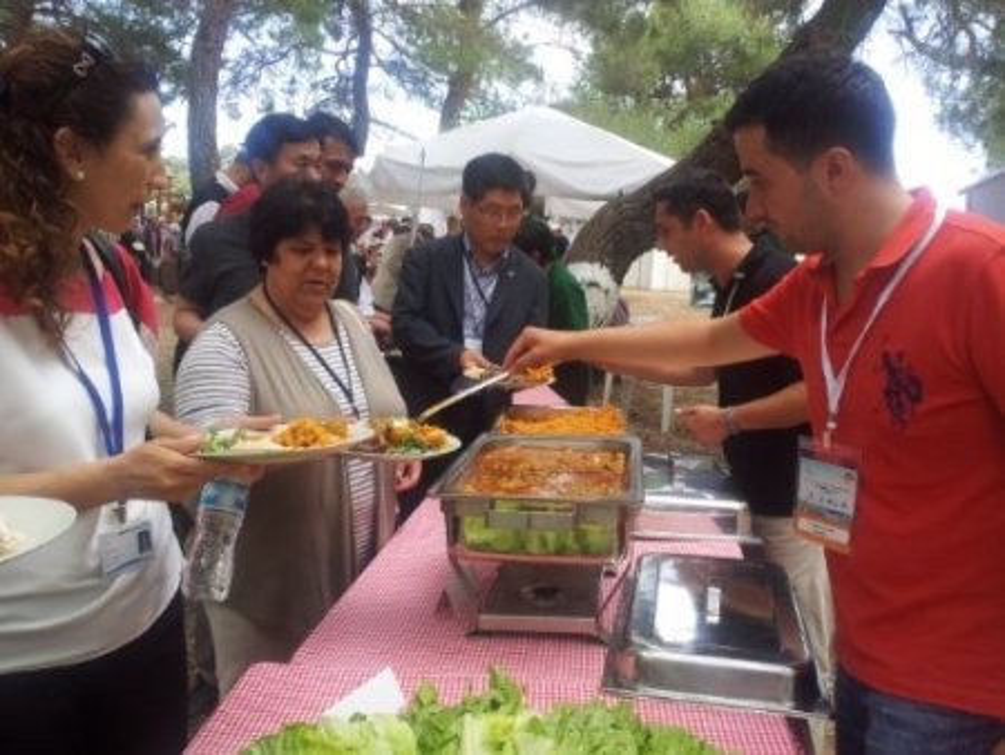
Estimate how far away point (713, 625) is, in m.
1.306
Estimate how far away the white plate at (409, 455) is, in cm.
168.0
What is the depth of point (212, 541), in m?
1.581
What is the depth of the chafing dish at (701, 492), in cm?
221.3
